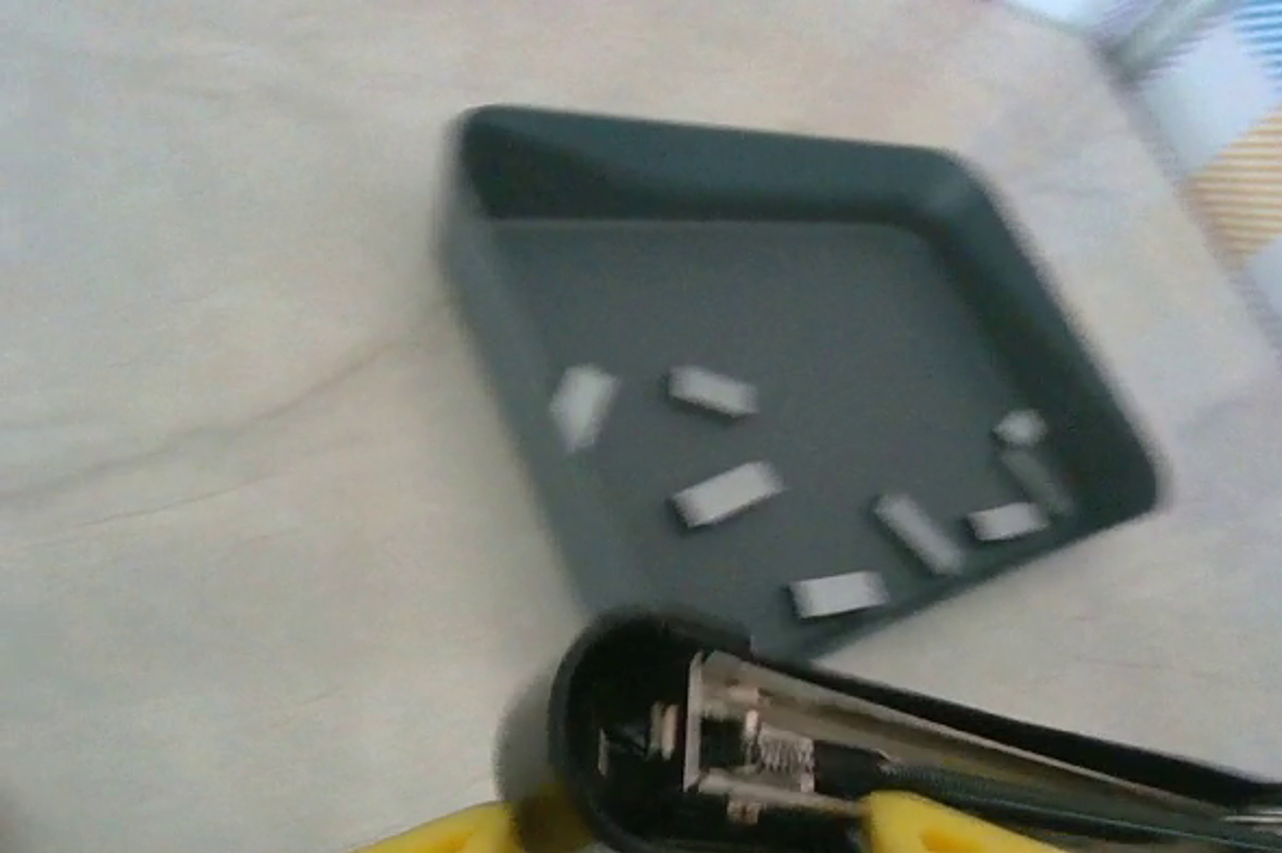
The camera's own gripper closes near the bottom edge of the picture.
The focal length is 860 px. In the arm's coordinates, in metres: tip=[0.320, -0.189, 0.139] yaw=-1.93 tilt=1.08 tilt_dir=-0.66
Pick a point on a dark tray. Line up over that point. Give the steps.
Dark tray: at (654, 186)
Going straight down, the gripper lands at: (691, 848)
Error right in the picture ≈ 0.039 m (as if seen from straight overhead; perspective puts the point's pixel left of the landing spot)
Error up in the picture ≈ 0.247 m
Picture right, in the arm's axes = (cos(yaw), sin(yaw)) = (cos(-1.93), sin(-1.93)) = (-0.352, -0.936)
Picture up, in the arm's axes = (-sin(yaw), cos(yaw)) = (0.936, -0.352)
Move = error right * picture right + error up * picture up = 0.039 * (-0.352, -0.936) + 0.247 * (0.936, -0.352) = (0.217, -0.123) m
Goal = tip + move = (0.320, -0.189) + (0.217, -0.123) = (0.537, -0.312) m
Distance to move = sqrt(0.217^2 + (-0.123)^2) = 0.249 m
Lined up to begin with (within 0.02 m)? 0.249 >= 0.02, so no
